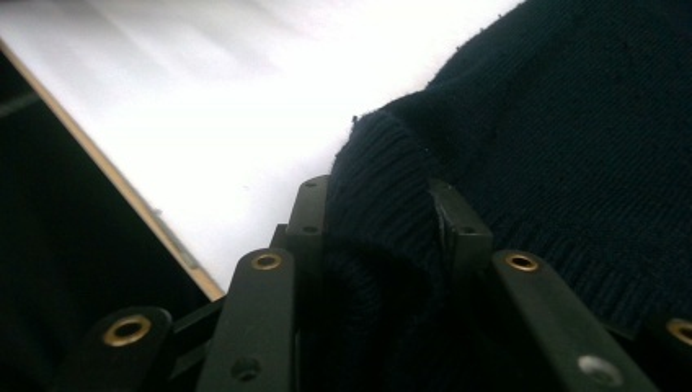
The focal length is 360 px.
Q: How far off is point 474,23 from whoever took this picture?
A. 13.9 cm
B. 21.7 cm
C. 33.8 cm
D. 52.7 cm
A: B.
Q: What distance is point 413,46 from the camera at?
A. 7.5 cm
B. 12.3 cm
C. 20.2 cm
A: C.
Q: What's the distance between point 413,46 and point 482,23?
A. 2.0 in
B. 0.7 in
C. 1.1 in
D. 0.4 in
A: A.
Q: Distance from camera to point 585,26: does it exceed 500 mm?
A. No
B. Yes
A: A.
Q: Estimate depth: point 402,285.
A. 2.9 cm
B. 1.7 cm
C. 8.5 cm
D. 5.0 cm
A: C.
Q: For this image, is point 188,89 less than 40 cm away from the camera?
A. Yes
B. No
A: A.
